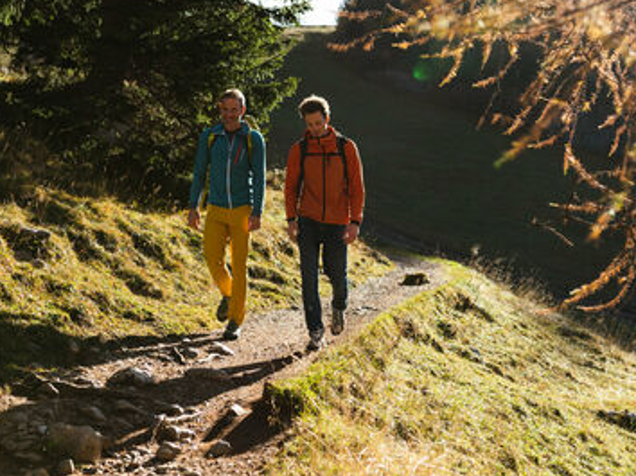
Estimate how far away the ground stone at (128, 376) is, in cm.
449.8
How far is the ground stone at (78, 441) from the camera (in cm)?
342.6
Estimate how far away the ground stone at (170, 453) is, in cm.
356.6
